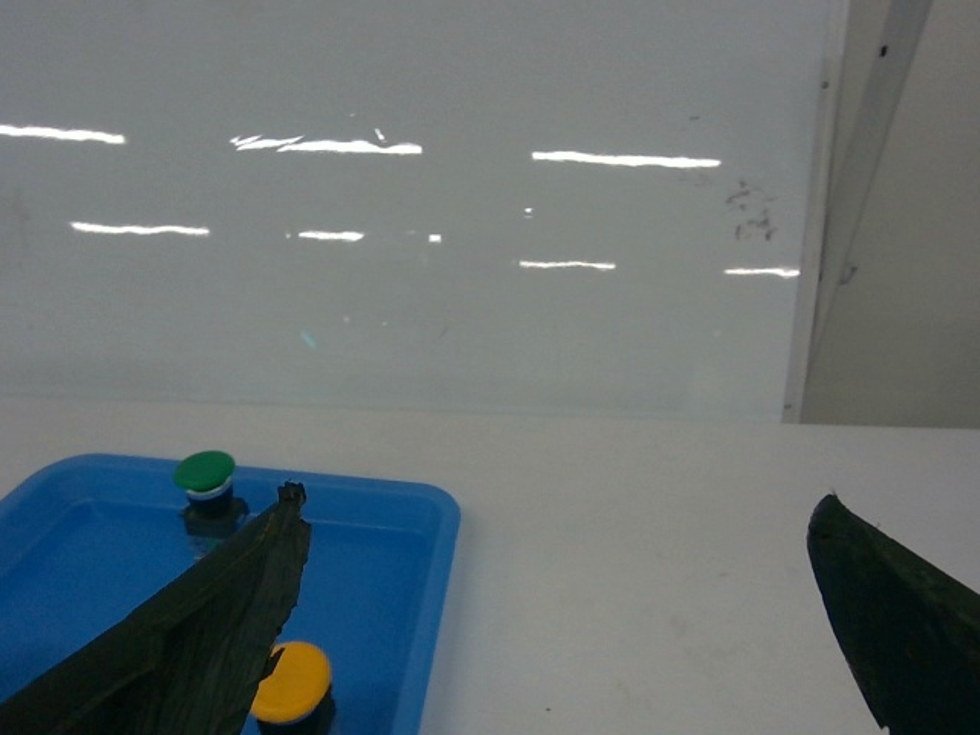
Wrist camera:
<question>Please give the three-axis offset from the jaws to the yellow button at <287, 695>. Report lengths in centimeters.</question>
<answer>Should be 10.7 cm left, 18.9 cm down and 9.3 cm forward.</answer>
<question>How distant is the green button at <205, 470> from the gripper fingertips in centimeters?</question>
<answer>36.6 cm.</answer>
